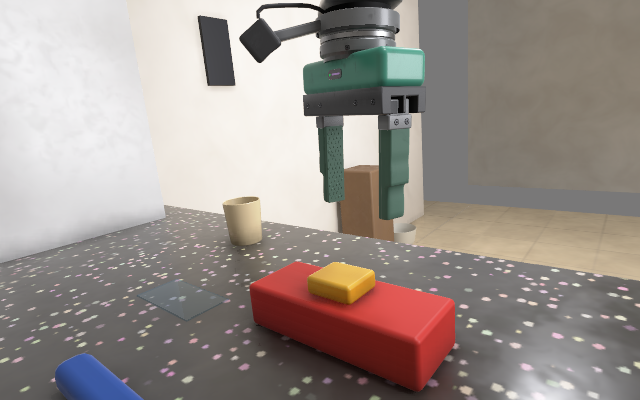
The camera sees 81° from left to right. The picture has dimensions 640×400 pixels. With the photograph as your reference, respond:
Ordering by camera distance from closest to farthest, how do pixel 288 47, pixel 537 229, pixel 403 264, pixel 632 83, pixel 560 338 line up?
pixel 560 338 < pixel 403 264 < pixel 288 47 < pixel 537 229 < pixel 632 83

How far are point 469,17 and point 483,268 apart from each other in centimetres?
511.9

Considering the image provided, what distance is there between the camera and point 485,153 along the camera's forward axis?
4944mm

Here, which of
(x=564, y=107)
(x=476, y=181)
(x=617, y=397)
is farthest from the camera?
(x=476, y=181)

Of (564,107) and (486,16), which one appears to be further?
(486,16)

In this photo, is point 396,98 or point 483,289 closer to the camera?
point 396,98

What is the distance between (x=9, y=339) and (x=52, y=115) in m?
0.476

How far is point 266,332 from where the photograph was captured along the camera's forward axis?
14.97 inches

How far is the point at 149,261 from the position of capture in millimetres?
618

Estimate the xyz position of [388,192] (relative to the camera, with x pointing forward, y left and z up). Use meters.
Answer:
(0.301, -0.055, 0.006)

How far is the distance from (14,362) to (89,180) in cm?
49.2

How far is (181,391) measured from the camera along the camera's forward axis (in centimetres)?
30.6

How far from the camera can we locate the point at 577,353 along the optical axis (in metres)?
0.309

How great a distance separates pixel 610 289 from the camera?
40.3cm

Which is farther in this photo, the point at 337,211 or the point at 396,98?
the point at 337,211

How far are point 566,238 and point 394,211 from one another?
10.696 feet

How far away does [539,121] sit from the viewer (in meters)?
4.475

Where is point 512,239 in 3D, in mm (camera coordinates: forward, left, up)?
(3035, -1556, -319)

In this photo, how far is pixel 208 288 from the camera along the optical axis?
495 millimetres

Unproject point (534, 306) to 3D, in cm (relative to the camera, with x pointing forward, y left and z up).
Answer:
(38.4, -21.9, -10.9)

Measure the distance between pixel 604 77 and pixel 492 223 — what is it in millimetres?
2164

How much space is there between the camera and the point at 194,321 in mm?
414

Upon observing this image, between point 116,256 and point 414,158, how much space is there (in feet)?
10.886
